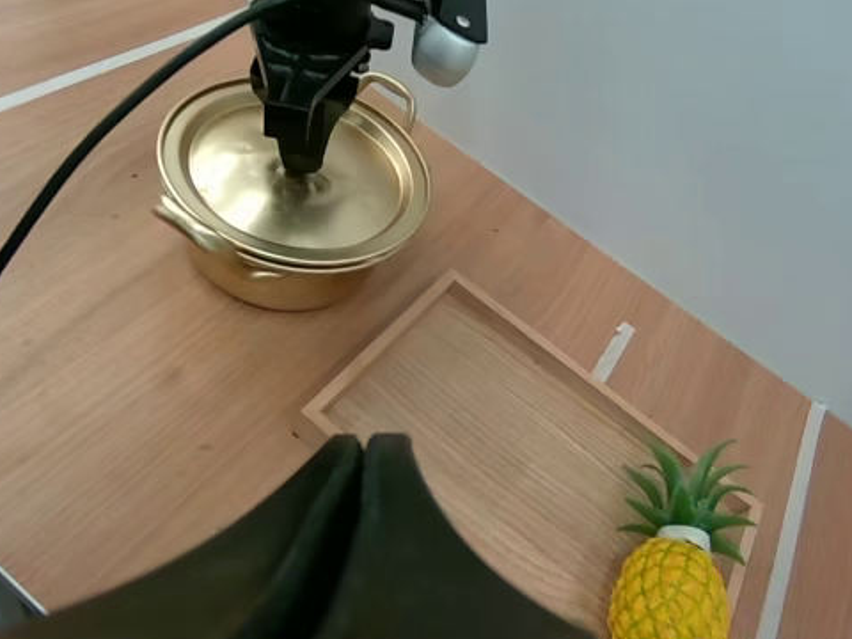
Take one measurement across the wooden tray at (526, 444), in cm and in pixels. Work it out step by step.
Actual size ≈ 18.9 cm
Edge pixels: (367, 348), (620, 522)
Size in the image = √((620 − 367)² + (522 − 348)²) = 307 px
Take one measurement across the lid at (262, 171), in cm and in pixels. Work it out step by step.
Actual size ≈ 16.5 cm
Edge pixels: (157, 151), (426, 204)
Size in the image = √((426 − 157)² + (204 − 151)²) = 274 px
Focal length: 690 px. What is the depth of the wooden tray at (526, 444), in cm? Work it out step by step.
Distance = focal length × actual size / size in the image = 690 × 18.9 / 307 = 42.5 cm
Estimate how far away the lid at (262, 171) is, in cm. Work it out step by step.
Distance = focal length × actual size / size in the image = 690 × 16.5 / 274 = 41.6 cm
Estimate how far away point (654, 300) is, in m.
0.57
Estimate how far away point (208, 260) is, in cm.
41.0
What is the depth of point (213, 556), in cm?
6.9
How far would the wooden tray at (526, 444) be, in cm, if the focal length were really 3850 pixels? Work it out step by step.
Distance = focal length × actual size / size in the image = 3850 × 18.9 / 307 = 237.0 cm
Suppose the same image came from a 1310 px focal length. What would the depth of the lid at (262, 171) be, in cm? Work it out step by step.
Distance = focal length × actual size / size in the image = 1310 × 16.5 / 274 = 78.9 cm
